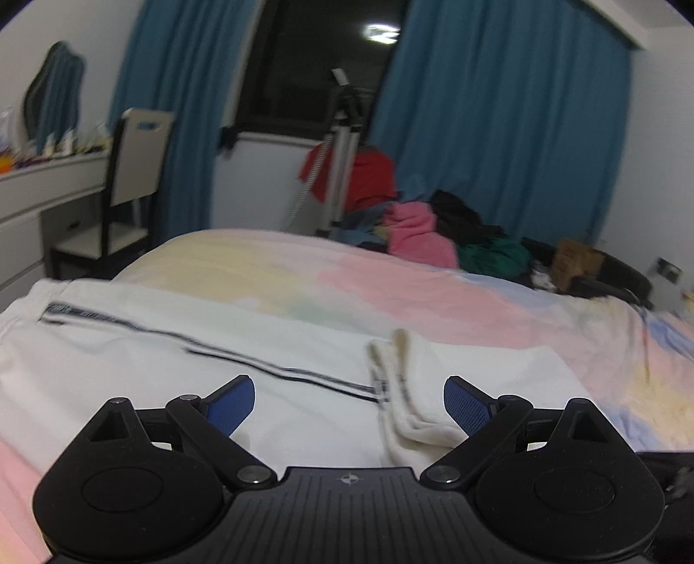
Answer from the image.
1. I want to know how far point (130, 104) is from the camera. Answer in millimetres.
1378 mm
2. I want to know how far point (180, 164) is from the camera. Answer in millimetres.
1563 mm
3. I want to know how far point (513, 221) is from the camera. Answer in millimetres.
1678 mm
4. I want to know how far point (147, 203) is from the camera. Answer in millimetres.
1571 mm
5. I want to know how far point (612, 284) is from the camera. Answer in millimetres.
1384 mm
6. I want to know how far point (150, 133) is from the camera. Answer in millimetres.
994 mm
